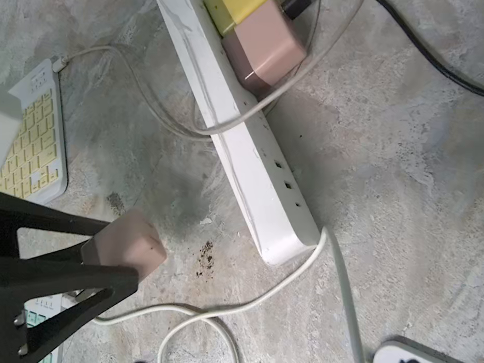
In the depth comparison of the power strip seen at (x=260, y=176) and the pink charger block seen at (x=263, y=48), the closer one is the power strip.
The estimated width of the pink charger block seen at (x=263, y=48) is 46 millimeters.
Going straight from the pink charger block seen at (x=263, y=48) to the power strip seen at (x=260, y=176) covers 84 millimeters.
